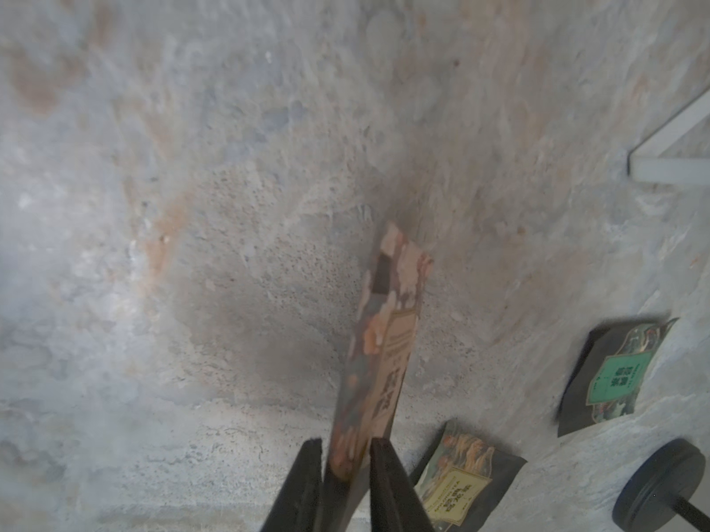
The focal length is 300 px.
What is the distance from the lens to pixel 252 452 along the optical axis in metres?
0.122

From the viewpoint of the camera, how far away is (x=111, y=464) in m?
0.101

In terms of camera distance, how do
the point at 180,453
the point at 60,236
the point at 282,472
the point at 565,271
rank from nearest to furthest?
the point at 60,236 < the point at 180,453 < the point at 282,472 < the point at 565,271

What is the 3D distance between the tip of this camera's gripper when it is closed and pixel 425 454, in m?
0.095

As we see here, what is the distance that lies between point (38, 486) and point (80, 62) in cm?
12.5

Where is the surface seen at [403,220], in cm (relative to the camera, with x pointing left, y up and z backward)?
(-1.9, 1.7, -12.0)

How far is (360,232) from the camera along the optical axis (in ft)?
0.375

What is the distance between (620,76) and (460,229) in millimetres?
98

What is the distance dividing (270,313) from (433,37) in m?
0.106

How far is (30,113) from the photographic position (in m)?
0.073

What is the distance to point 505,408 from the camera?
183 millimetres

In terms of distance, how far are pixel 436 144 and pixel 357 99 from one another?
0.114 ft

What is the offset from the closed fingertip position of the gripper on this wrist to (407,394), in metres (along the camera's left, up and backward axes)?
(-0.029, -0.005, -0.055)

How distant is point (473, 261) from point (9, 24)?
0.524 ft

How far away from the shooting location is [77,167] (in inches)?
3.10

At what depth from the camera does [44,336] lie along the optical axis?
0.278ft

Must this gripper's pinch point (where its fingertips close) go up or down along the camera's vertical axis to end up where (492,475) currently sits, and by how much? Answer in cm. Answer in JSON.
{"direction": "down", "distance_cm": 7.2}

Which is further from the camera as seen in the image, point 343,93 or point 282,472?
point 282,472

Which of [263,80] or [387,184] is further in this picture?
[387,184]

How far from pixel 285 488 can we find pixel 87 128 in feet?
0.325

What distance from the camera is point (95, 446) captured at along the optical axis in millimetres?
98

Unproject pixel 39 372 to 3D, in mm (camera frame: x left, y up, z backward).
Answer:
(97, -30, -86)

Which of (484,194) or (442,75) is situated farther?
(484,194)

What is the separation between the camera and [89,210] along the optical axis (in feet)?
0.268

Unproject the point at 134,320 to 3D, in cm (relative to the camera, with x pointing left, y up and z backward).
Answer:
(7.1, -1.6, -9.3)

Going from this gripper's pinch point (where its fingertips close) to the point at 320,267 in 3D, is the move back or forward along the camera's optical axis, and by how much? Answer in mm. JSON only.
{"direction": "forward", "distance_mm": 19}

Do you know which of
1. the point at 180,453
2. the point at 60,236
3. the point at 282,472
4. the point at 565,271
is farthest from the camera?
the point at 565,271
